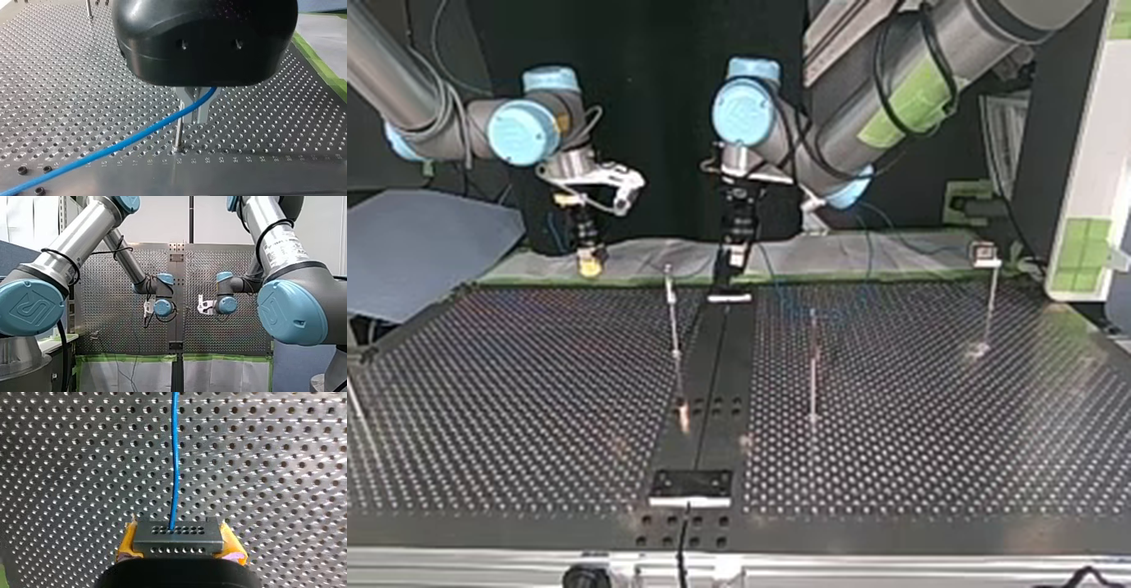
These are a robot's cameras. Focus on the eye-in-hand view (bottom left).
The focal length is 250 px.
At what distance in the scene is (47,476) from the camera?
1.161 feet

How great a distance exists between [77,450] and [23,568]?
0.833 feet

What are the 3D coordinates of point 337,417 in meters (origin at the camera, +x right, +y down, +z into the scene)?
(0.173, -0.084, 0.262)

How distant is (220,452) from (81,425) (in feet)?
0.589

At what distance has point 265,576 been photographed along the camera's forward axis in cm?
35.3

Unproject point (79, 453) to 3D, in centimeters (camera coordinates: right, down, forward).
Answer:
(-12.8, -5.8, 33.2)

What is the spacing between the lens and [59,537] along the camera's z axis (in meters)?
0.391

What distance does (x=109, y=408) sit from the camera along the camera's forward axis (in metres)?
0.302

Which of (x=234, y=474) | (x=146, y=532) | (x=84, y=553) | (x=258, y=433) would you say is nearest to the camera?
(x=146, y=532)

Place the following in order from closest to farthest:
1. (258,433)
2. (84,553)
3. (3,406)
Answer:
(258,433)
(3,406)
(84,553)

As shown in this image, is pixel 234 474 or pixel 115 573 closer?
pixel 115 573

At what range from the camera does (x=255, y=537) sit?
334 millimetres

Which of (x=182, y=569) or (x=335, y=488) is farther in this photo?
(x=335, y=488)

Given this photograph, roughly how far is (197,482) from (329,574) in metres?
0.219

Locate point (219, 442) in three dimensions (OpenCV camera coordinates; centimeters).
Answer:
(5.3, -6.4, 29.4)

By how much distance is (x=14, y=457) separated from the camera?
13.84 inches

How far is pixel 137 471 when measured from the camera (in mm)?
325

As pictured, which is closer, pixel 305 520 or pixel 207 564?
pixel 207 564

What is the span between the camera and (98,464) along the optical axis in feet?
1.090

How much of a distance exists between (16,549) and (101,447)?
25.1 cm

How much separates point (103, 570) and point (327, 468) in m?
0.348

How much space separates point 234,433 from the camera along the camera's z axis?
0.286 m

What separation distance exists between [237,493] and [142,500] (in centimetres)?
13.1
